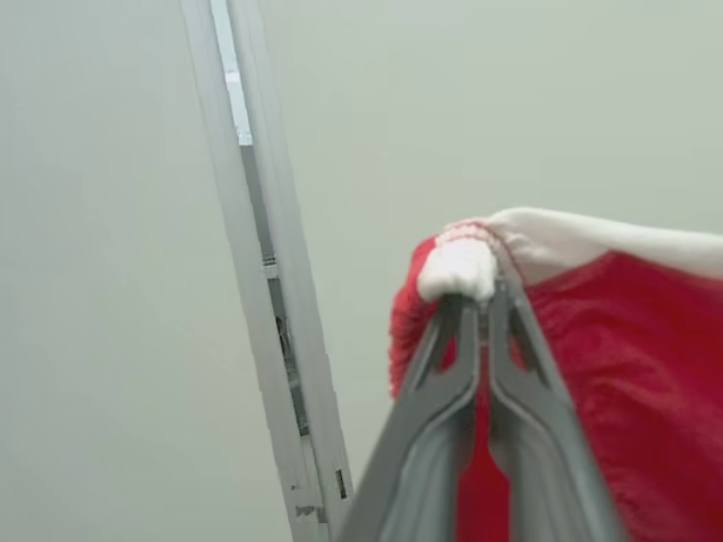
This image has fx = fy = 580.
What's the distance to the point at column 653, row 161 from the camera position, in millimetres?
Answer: ~930 millimetres
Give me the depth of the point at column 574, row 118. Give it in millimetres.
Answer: ~866 millimetres
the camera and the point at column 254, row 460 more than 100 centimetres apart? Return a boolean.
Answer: false
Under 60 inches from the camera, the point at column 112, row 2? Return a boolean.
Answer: true
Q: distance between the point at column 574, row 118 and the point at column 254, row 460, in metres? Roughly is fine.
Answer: ~0.67 metres
